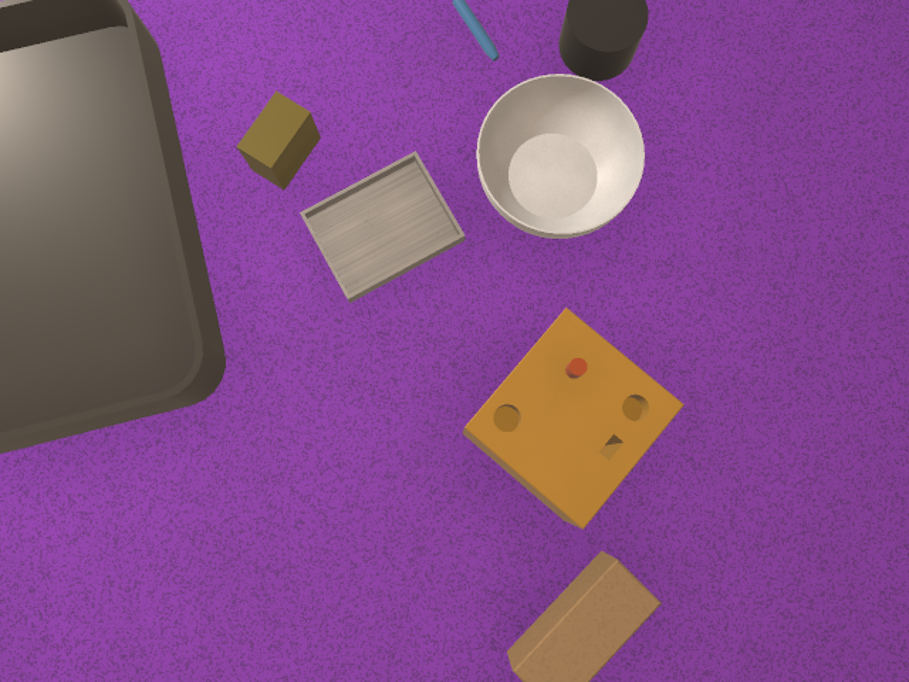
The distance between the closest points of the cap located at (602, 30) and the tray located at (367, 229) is 10 cm.
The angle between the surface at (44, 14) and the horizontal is 90 degrees.
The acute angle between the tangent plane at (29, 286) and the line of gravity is 90 degrees.
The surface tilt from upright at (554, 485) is 90 degrees.
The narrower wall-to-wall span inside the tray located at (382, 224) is 5 cm.
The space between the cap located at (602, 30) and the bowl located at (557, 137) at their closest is 2 cm.
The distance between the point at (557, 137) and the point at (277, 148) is 15 cm.
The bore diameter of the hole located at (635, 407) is 1 cm.
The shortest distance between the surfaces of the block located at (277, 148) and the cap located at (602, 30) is 14 cm.
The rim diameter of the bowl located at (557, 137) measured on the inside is 8 cm.
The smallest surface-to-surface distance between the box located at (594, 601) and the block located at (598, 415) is 2 cm.
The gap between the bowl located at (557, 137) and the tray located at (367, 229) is 2 cm.
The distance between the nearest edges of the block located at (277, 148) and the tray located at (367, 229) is 2 cm.
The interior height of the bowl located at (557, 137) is 3 cm.
